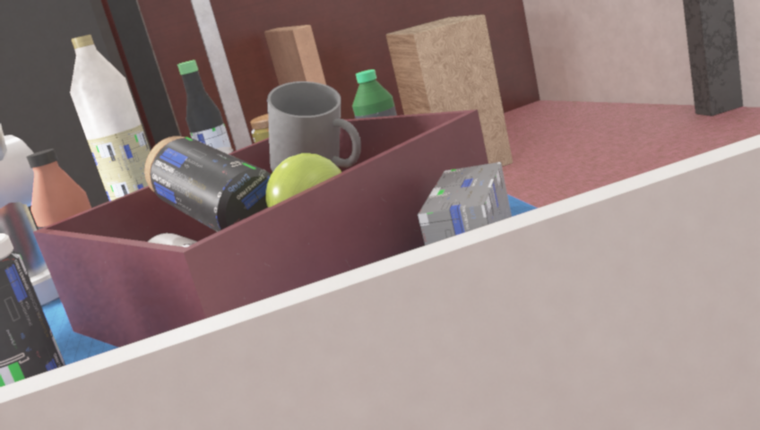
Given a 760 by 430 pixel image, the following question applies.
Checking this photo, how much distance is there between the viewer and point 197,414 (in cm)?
38.3

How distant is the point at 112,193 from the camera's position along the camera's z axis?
1.20 metres

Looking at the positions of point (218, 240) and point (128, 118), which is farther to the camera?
point (128, 118)

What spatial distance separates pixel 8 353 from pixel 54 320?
253 millimetres

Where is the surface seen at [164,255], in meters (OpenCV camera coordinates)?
(-0.174, 0.033, 0.589)

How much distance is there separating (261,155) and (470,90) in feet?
7.53

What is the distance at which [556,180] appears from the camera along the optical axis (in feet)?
9.54

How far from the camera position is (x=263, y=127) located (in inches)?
49.99

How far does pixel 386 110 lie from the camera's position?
1152 millimetres

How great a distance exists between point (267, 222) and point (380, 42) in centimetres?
343.8

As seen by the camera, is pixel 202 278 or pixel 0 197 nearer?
pixel 202 278

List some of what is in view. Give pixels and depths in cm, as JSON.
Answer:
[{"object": "mug", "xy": [307, 129], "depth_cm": 86.1}, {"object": "bottle", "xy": [108, 120], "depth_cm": 116.3}]

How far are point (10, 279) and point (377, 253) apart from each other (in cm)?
32.7

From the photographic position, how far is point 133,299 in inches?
26.13

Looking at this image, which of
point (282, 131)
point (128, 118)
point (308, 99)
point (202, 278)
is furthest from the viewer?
point (128, 118)

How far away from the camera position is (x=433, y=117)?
2.837 feet

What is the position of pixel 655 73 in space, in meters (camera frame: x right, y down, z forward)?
(1.370, -0.706, 3.638)

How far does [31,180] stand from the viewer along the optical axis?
92.5cm
